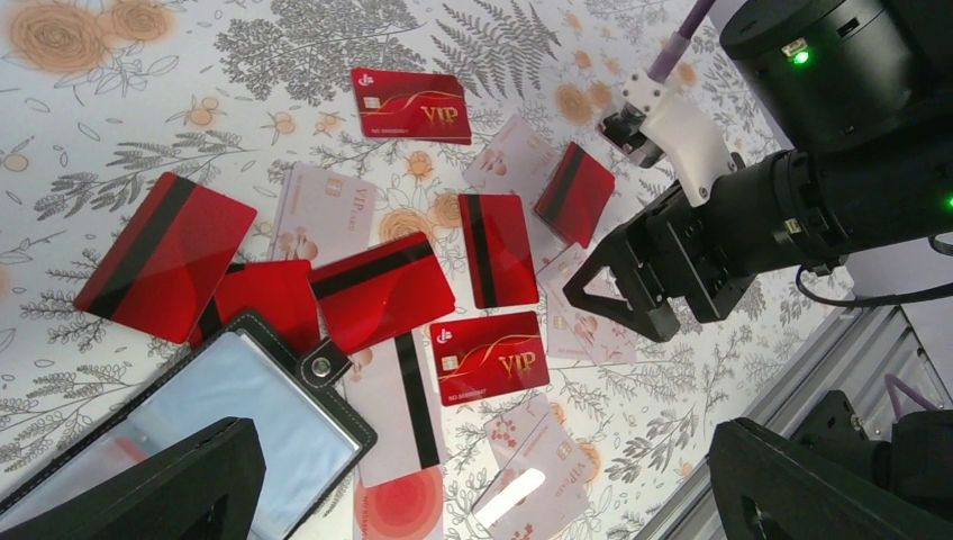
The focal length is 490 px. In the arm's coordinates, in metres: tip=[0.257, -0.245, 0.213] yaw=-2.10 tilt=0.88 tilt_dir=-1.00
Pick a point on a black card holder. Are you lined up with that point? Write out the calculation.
Black card holder: pixel (312, 371)
Spot straight below the gripper: (316, 437)
Offset right in the image ≈ -0.008 m
Offset up in the image ≈ 0.031 m
Image right, in the arm's axes = (cos(yaw), sin(yaw)) = (cos(-2.10), sin(-2.10)) = (-0.505, -0.863)
Image up, in the arm's axes = (-sin(yaw), cos(yaw)) = (0.863, -0.505)
Move = offset right * image right + offset up * image up = -0.008 * (-0.505, -0.863) + 0.031 * (0.863, -0.505) = (0.031, -0.009) m
New position = tip + move = (0.257, -0.245) + (0.031, -0.009) = (0.288, -0.254) m
Length of the move = sqrt(0.031^2 + (-0.009)^2) = 0.032 m
Lined up (within 0.02 m)? 0.032 >= 0.02, so no
